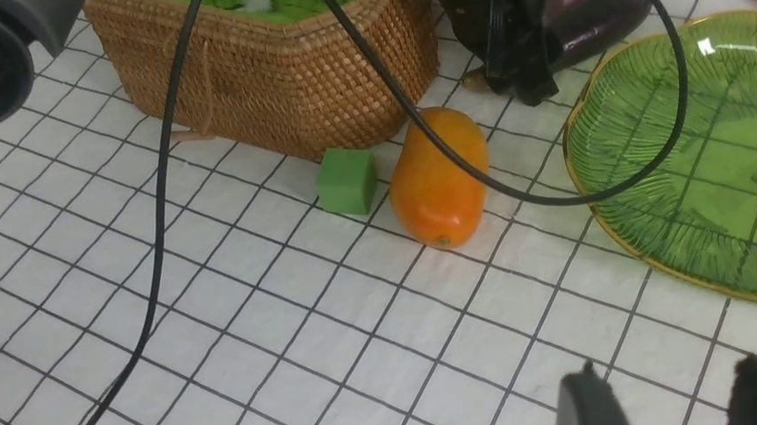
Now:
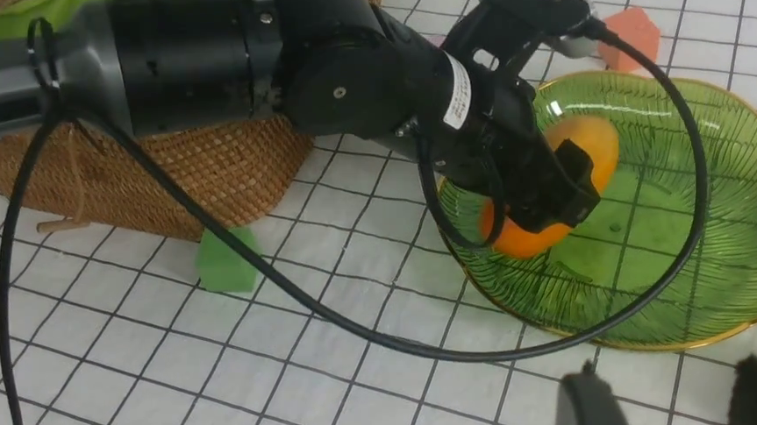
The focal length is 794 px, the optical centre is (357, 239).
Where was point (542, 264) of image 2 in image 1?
[674, 210]
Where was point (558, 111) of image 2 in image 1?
[706, 51]
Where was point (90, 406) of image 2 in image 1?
[209, 310]
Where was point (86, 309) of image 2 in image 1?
[208, 219]
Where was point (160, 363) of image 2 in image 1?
[276, 276]
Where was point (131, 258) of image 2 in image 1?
[252, 173]
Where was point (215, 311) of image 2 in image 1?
[331, 231]
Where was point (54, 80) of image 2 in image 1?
moved
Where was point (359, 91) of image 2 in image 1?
moved
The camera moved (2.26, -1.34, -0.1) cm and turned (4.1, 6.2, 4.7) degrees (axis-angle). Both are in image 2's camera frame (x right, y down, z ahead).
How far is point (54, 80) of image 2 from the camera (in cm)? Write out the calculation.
Same point in image 1: it moved, so can't triangulate
Estimated depth ≈ 31.1 cm
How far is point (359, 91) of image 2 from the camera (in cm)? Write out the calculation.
Same point in image 1: it moved, so can't triangulate
Estimated depth ≈ 34.1 cm
